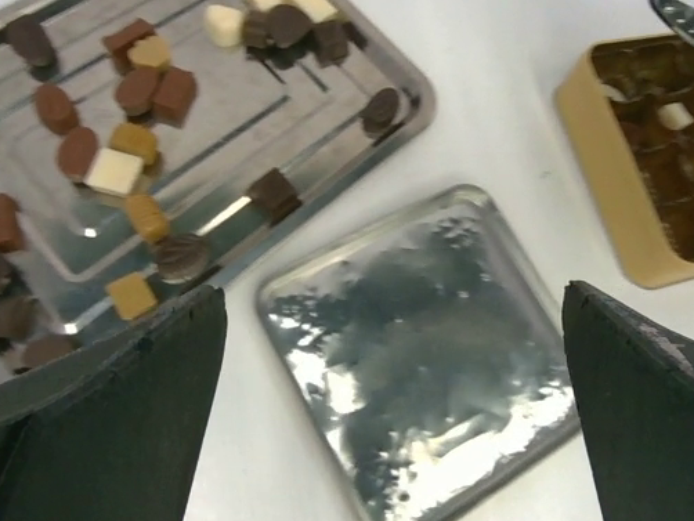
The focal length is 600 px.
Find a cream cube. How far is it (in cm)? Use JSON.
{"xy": [116, 169], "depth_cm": 37.9}
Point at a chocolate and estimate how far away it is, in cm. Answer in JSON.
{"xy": [51, 100], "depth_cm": 39.2}
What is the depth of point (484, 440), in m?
0.379
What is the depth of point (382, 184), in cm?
43.2
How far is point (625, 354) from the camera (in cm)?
10.6
